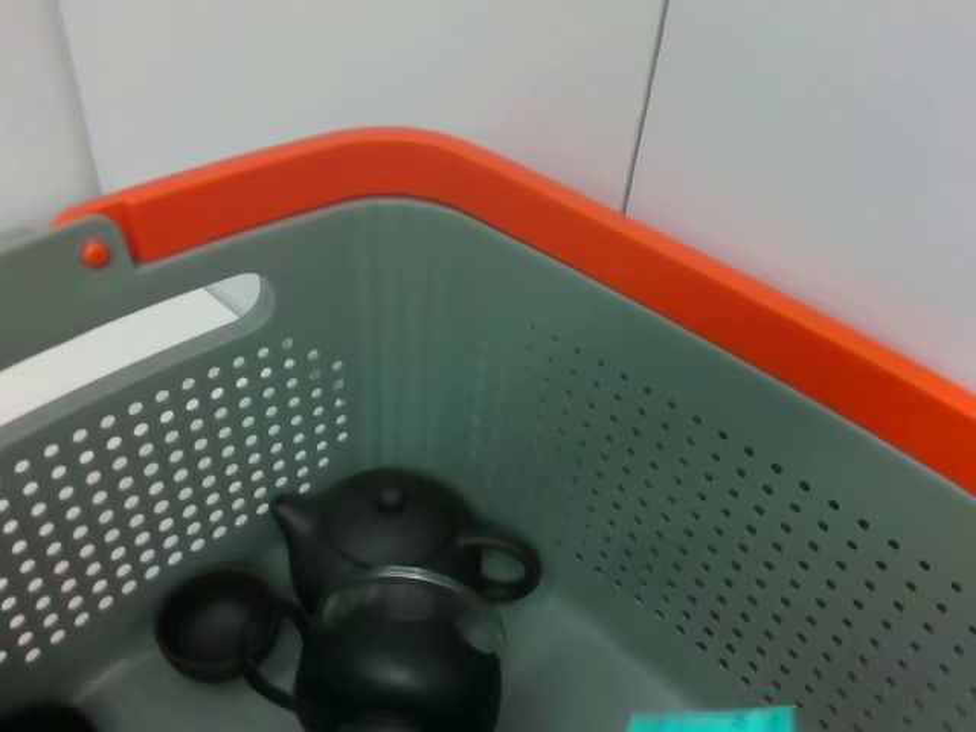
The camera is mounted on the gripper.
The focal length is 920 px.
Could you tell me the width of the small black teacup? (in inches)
1.9 in.
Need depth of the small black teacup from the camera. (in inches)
15.2 in.
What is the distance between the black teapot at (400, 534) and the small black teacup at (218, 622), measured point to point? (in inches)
3.4 in.
